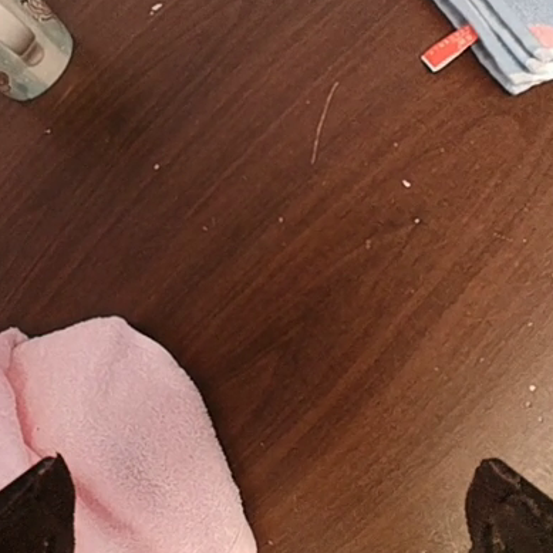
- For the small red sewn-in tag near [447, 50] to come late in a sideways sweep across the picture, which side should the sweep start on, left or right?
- left
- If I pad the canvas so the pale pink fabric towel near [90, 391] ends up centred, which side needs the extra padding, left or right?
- left
